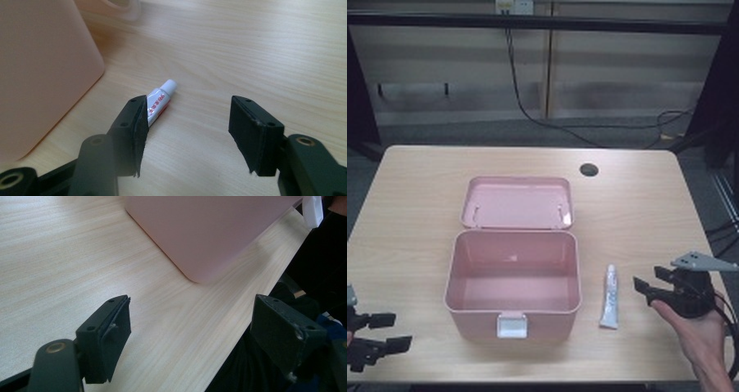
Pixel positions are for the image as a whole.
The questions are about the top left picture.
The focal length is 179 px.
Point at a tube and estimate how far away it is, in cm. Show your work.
Location: (161, 101)
Opposite edges: (149, 94), (165, 107)
Size in the image = √((165 − 149)² + (107 − 94)²) = 21 px
Physical size ≈ 2.2 cm
Depth = focal length × physical size / size in the image = 179 × 2.2 / 21 = 18.8 cm
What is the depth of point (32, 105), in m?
0.16
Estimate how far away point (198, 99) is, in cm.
19.5
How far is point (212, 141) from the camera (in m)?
0.17
